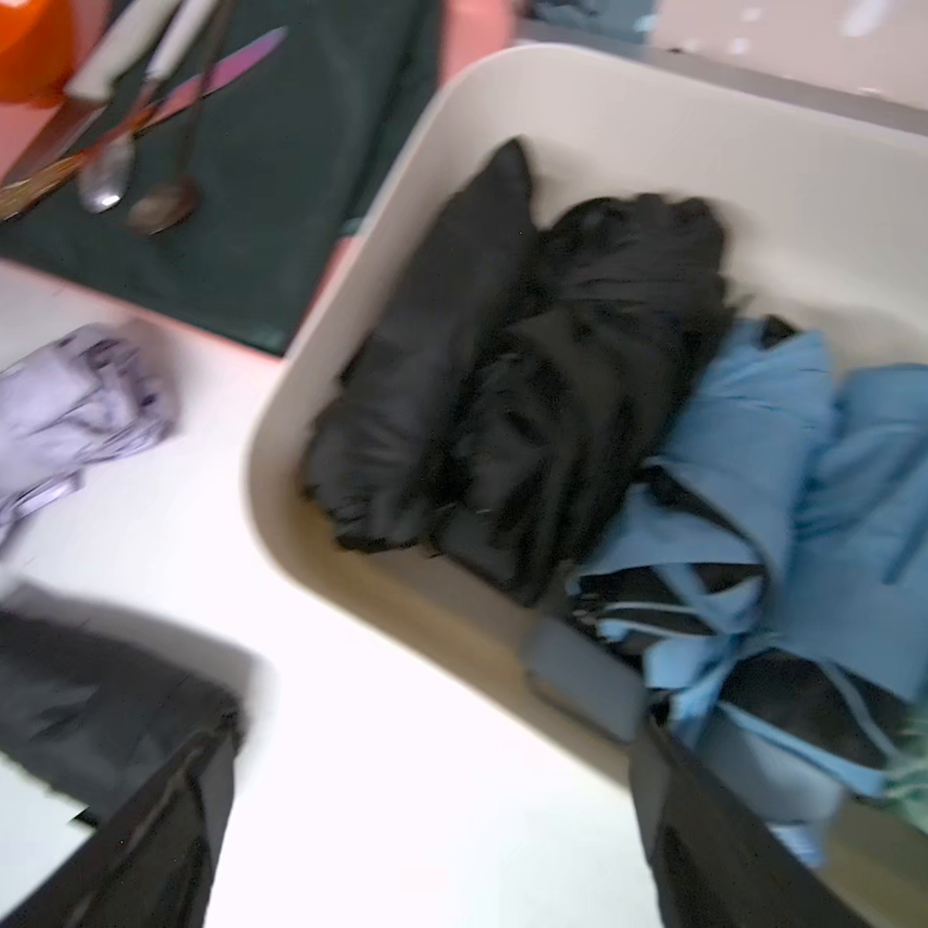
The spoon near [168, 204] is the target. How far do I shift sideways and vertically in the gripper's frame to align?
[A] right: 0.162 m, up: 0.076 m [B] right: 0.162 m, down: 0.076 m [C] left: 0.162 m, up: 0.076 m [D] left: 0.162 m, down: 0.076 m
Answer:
C
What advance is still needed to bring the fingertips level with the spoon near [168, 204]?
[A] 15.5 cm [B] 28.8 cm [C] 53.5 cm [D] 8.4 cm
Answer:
B
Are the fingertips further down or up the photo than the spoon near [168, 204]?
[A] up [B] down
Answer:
B
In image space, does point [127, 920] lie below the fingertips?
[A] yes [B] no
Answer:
A
